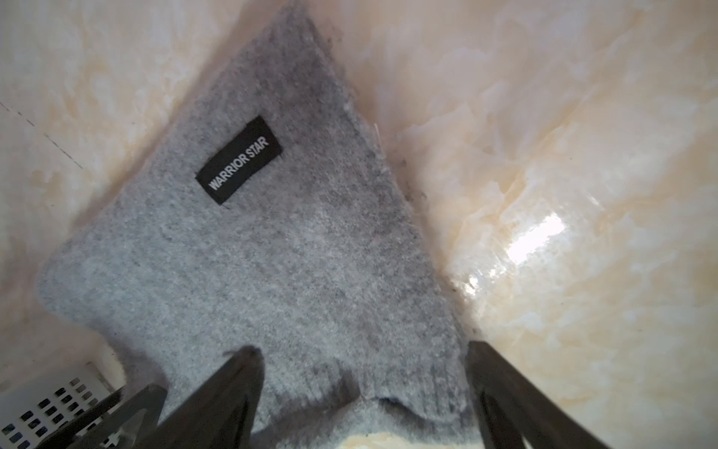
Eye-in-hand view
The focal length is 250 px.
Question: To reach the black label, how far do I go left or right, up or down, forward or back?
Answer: 6.9 cm to the left / 5.4 cm up / 8.1 cm forward.

